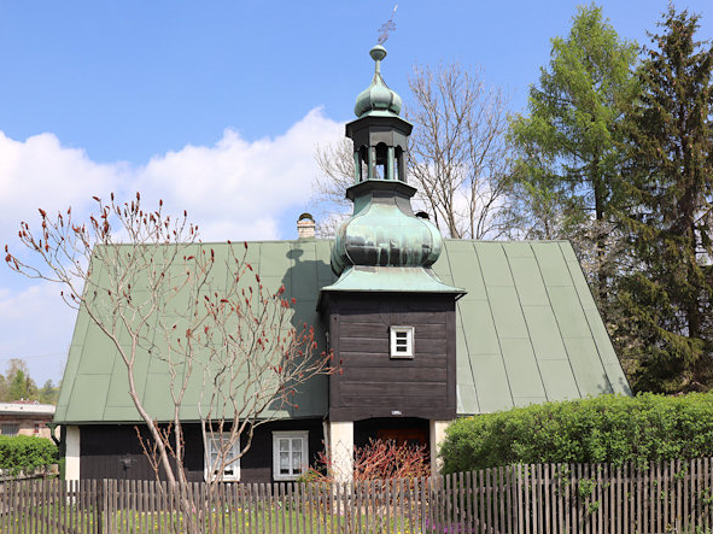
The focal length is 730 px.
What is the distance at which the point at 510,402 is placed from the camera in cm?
1749

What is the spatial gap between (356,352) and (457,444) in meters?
3.13

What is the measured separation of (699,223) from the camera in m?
23.6

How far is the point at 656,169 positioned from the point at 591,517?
16.4 metres

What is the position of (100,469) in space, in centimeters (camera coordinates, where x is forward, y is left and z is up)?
(1709, 598, -474)

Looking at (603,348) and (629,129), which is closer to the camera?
(603,348)

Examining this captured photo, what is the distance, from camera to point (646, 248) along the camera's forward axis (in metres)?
24.1

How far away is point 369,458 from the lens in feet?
47.7

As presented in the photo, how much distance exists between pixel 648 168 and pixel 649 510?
52.6ft

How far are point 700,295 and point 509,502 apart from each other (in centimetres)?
1538

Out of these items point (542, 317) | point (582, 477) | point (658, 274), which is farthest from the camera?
point (658, 274)

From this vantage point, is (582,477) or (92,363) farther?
(92,363)

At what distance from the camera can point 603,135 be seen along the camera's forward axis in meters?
28.0

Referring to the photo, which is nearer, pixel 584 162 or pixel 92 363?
pixel 92 363

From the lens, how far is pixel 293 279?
2029cm

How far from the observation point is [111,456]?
1719 cm

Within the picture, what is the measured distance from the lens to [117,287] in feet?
29.7

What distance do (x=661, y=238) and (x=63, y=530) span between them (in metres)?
19.7

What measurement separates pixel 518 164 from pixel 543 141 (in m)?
1.33

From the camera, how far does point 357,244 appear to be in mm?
16907

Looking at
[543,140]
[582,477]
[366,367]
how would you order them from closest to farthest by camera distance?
[582,477]
[366,367]
[543,140]

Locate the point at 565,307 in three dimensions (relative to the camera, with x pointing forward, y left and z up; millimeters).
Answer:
(19951, -5685, -1118)

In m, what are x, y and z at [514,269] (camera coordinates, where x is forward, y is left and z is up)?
(21.07, -4.55, -0.07)
